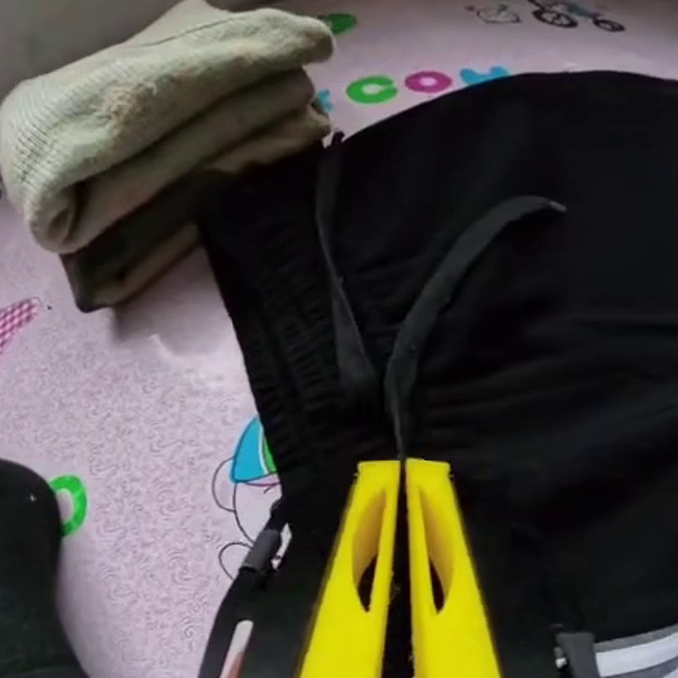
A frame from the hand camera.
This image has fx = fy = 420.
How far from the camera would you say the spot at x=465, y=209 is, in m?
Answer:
0.246
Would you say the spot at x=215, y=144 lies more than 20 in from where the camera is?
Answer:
no
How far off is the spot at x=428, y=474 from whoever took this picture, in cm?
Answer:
11.0
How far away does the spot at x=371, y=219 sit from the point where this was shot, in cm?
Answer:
25.4
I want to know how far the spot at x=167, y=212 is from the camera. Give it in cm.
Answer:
26.0
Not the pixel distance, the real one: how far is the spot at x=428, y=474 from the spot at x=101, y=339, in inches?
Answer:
10.1
